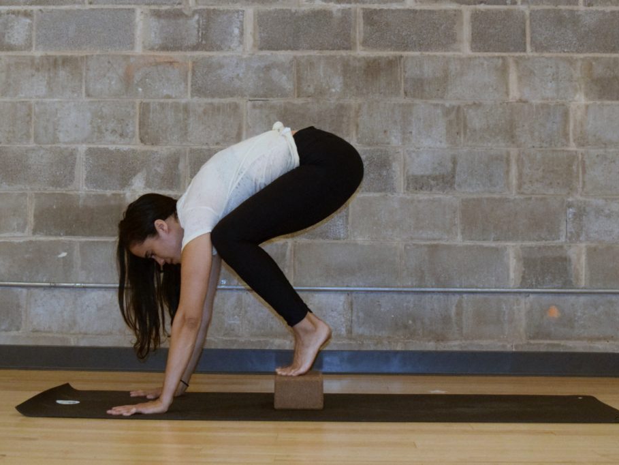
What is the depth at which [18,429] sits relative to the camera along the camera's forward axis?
232cm

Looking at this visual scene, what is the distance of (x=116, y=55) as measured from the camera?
4.13m

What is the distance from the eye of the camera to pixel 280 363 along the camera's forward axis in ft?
13.2

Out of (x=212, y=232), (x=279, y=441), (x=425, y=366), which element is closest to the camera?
(x=279, y=441)

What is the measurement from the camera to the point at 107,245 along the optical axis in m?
4.09

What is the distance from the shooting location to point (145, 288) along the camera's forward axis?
2.88 metres

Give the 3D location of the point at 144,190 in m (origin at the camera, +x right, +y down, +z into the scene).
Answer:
(-0.90, -0.23, 4.09)

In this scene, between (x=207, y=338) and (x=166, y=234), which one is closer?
(x=166, y=234)

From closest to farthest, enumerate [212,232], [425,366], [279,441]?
[279,441] < [212,232] < [425,366]

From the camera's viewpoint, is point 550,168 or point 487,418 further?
point 550,168

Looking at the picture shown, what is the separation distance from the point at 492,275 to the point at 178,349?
2.09 meters

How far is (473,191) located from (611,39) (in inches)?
43.8

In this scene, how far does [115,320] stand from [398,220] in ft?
5.32

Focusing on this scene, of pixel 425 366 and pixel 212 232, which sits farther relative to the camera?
pixel 425 366

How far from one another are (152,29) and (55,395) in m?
2.12

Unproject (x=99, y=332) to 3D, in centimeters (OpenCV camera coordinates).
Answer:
(-115, 54, 410)

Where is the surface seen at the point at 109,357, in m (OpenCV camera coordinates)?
(-1.08, 0.67, 4.06)

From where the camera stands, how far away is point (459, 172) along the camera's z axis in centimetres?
406

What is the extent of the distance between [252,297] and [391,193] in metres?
0.93

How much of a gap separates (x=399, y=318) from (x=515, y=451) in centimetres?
199

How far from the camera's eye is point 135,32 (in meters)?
4.12

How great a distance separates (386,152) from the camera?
405cm

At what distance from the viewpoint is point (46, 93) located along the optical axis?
414 cm
